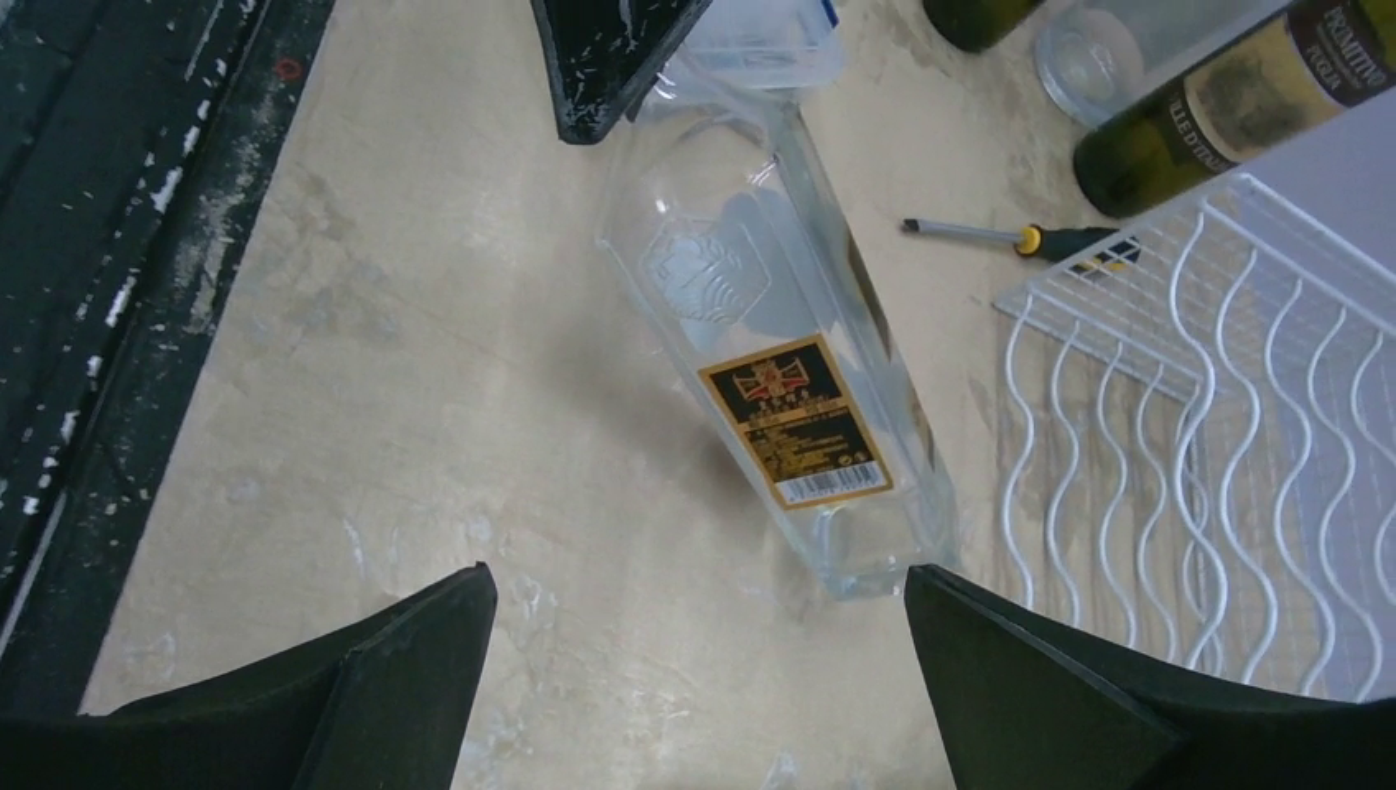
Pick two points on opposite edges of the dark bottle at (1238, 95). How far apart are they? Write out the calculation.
Real span ~ 6.7 cm
Endpoints: (1217, 52), (1265, 148)
Apparent span = sqrt((1265 - 1217)**2 + (148 - 52)**2) = 107 px
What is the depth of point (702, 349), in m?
0.237
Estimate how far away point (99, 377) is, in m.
0.234
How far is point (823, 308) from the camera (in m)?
0.218
